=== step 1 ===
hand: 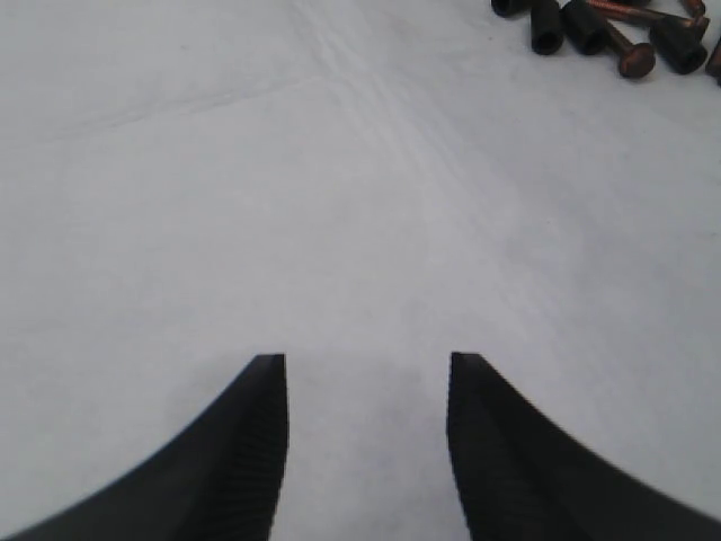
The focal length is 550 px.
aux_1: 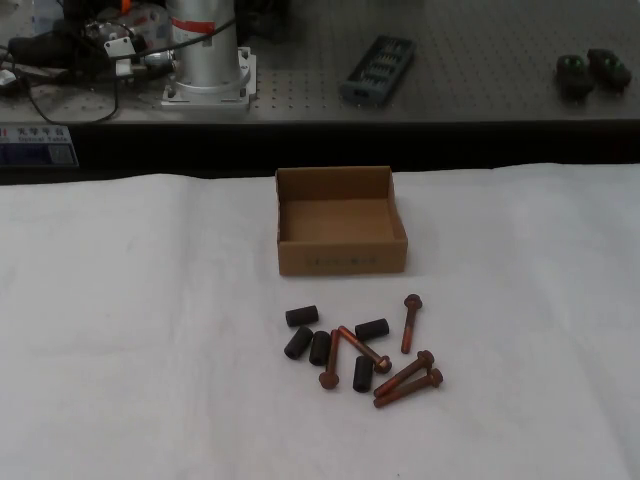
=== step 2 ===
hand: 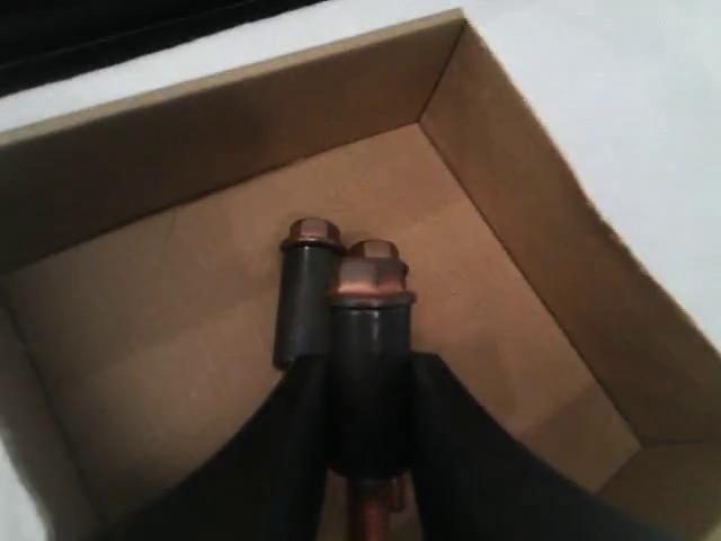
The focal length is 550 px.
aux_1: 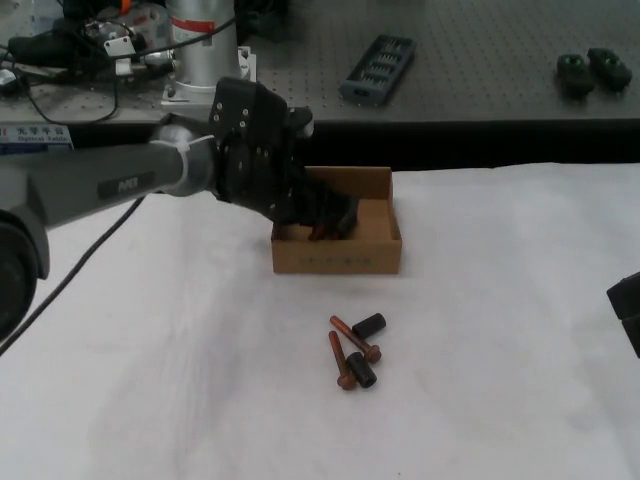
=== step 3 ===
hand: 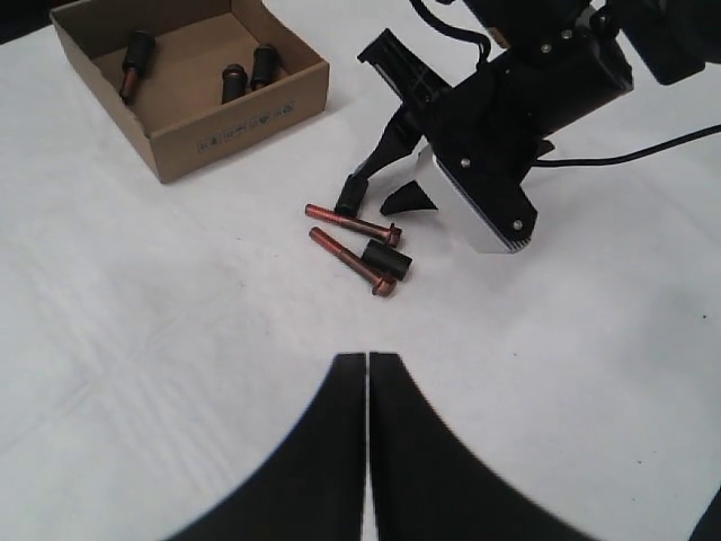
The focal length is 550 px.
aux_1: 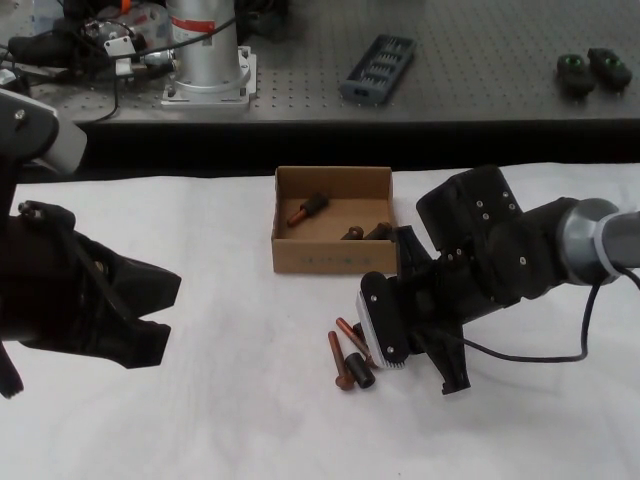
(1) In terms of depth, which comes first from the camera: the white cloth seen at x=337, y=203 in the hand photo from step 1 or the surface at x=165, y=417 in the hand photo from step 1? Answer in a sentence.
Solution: Pretty sure it's the surface at x=165, y=417 in the hand photo from step 1.
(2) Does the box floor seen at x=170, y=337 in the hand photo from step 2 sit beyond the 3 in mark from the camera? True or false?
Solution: true
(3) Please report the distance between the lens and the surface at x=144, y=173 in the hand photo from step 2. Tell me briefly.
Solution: 5.6 in from the camera.
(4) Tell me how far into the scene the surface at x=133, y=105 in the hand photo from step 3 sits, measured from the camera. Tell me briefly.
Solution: 17.4 in.
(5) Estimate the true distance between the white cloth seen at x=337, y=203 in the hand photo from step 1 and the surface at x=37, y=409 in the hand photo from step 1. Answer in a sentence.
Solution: That's roughly 5.6 in.
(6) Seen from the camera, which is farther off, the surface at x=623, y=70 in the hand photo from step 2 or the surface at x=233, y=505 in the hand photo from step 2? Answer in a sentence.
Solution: The surface at x=623, y=70 in the hand photo from step 2, it's more distant.
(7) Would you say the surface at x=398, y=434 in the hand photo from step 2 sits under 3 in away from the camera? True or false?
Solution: false
